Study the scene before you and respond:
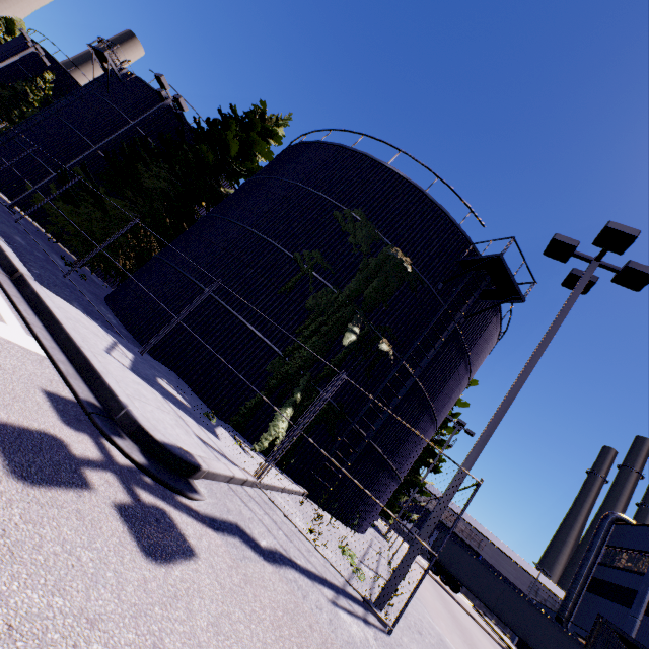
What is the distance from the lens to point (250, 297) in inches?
468

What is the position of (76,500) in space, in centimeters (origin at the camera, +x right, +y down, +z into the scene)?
(-205, 146, 269)

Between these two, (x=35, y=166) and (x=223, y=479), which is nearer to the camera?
(x=223, y=479)

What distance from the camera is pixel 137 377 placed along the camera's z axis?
644 cm

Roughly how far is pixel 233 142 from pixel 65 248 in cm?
1300

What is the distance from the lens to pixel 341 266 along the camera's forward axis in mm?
12500

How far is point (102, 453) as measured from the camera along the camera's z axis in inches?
143

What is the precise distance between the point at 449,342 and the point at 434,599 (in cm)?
1287

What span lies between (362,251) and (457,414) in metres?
20.5

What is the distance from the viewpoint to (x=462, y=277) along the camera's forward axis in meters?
14.1

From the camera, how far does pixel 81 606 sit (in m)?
1.96

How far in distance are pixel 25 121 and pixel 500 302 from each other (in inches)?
1236

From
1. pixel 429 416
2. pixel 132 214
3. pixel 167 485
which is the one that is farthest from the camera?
pixel 132 214

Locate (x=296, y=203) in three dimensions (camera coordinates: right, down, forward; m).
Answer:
(-1.18, -5.13, 13.73)

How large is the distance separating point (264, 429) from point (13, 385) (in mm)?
8008

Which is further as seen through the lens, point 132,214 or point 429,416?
point 132,214

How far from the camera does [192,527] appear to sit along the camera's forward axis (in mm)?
3766

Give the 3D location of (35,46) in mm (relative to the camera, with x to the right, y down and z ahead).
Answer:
(-23644, -22812, 26594)

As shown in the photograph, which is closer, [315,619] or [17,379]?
[17,379]

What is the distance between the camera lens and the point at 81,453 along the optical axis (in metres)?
3.31

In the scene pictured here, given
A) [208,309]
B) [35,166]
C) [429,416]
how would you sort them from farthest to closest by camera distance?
[35,166], [429,416], [208,309]

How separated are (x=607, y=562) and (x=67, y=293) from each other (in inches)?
1795

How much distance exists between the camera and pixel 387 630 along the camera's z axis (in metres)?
5.62
